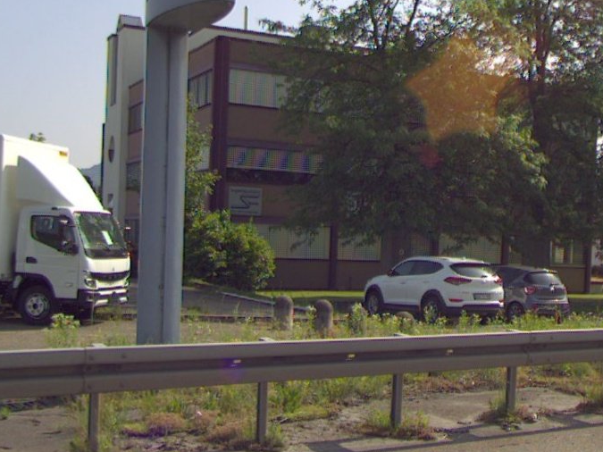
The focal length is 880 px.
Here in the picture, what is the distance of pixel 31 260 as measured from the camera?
16.7m

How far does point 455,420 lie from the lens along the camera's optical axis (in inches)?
307

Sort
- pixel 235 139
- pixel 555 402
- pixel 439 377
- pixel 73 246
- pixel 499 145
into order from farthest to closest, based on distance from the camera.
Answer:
1. pixel 235 139
2. pixel 499 145
3. pixel 73 246
4. pixel 439 377
5. pixel 555 402

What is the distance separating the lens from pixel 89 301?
1853 centimetres

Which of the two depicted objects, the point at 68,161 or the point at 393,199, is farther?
the point at 393,199

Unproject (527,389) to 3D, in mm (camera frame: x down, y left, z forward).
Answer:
(1726, -2494, 9548)

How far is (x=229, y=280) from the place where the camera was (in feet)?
88.7

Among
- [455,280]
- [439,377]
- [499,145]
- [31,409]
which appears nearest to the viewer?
[31,409]

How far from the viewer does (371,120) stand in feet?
96.3

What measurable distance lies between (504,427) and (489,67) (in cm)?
2184

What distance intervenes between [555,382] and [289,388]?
3.45 m

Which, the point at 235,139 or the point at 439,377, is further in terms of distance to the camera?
the point at 235,139

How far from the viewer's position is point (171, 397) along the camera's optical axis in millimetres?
7744

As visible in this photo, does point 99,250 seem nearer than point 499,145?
Yes

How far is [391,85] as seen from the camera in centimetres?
2558

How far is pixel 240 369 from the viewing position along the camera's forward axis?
648 centimetres

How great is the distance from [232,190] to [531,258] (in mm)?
12262

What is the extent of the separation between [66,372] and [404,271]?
681 inches

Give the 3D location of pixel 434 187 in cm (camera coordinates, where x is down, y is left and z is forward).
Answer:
(-115, -411, 2698)

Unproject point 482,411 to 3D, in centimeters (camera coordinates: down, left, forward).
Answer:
(167, -170, 814)

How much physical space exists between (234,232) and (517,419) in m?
25.3

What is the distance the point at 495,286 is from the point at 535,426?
47.3ft

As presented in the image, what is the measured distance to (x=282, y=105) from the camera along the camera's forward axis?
30263 millimetres
